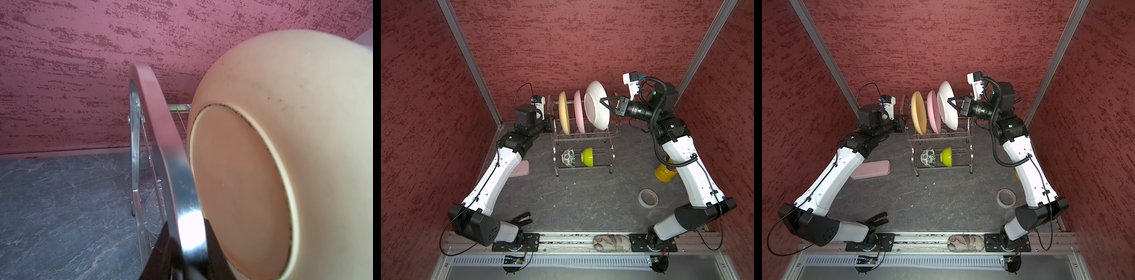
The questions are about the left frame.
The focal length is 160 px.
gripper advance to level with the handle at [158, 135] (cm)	0.7
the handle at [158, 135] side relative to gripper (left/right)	left
